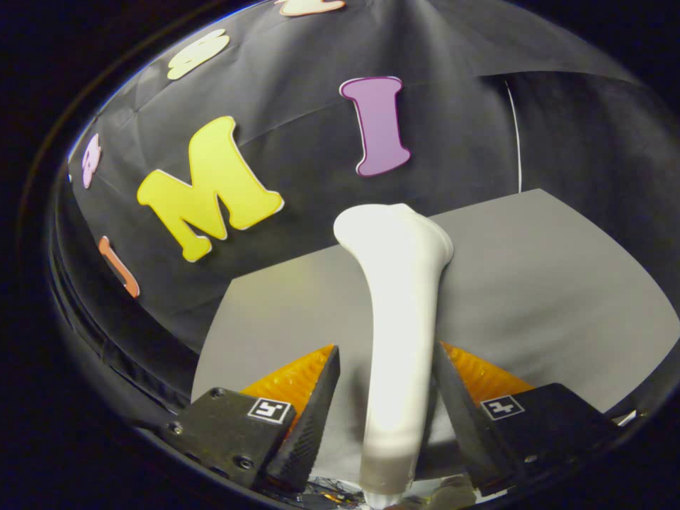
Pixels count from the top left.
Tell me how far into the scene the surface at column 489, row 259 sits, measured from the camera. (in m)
approximately 0.179 meters

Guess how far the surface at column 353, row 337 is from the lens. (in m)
approximately 0.181 meters

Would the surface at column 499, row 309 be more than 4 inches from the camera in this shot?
yes

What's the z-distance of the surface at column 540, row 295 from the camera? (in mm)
approximately 125 millimeters

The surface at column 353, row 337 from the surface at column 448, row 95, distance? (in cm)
approximately 58.7 centimeters

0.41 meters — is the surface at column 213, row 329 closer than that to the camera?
yes

